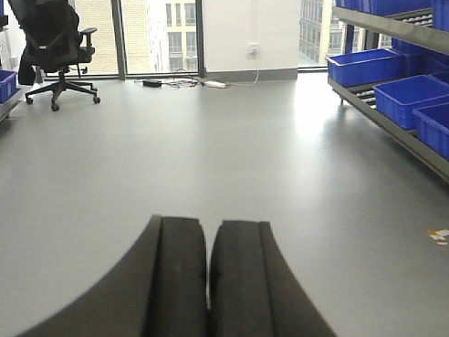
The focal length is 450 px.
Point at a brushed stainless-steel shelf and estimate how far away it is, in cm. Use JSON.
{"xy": [419, 33], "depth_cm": 215.5}
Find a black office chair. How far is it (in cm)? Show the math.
Position in the image: (55, 34)
Edges: (26, 41), (95, 30)
Span in pixels = sqrt((95 - 26)^2 + (41 - 30)^2) = 70 px
Physical span: about 57.6 cm
Distance = focal length * physical span / span in pixels = 450 * 57.6 / 70 = 370.3 cm
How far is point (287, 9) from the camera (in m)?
4.216
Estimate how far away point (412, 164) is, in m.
2.480
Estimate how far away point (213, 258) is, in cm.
10.2
